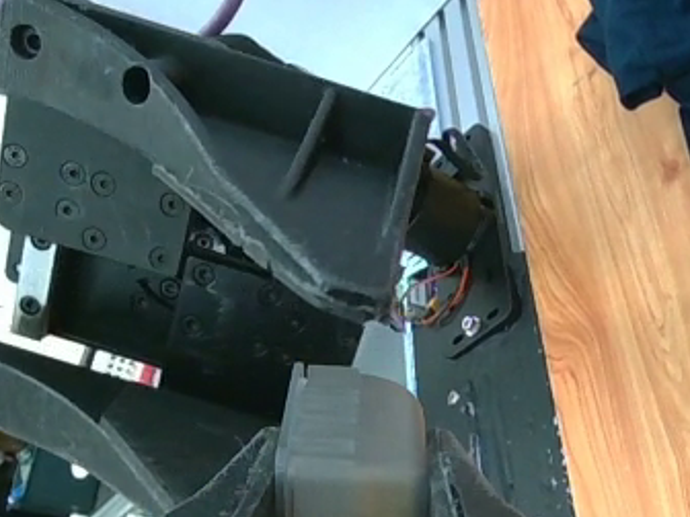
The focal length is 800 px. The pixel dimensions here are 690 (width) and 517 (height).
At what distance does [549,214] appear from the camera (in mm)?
546

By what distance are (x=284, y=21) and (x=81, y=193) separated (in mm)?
659

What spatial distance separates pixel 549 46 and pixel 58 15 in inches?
20.28

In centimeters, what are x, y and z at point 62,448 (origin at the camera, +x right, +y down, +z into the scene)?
(-7.0, 4.7, 19.7)

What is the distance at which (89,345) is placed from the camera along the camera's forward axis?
0.729 feet

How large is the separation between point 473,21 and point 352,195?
635mm

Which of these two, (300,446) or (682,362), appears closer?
(300,446)

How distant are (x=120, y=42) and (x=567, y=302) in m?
0.373

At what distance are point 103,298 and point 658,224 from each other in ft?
1.128

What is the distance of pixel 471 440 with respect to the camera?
50.5 centimetres

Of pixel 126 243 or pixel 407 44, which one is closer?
pixel 126 243

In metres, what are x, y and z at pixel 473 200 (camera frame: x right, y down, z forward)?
(0.092, -0.041, 0.575)

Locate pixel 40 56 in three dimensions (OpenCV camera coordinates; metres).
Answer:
(-0.067, -0.044, 0.185)

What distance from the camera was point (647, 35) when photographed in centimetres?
44.4

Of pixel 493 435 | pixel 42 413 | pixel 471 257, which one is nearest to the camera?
pixel 42 413

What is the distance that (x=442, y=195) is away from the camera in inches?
21.95

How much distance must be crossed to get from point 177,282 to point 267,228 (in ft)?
0.248

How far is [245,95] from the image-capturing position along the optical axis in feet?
0.620

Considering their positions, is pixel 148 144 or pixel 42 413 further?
pixel 42 413

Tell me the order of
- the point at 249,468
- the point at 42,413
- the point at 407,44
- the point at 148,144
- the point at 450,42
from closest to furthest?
1. the point at 249,468
2. the point at 148,144
3. the point at 42,413
4. the point at 450,42
5. the point at 407,44

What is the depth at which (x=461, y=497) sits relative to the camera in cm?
10.2

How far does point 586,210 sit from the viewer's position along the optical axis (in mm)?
514

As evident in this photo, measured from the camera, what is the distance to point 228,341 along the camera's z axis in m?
0.214
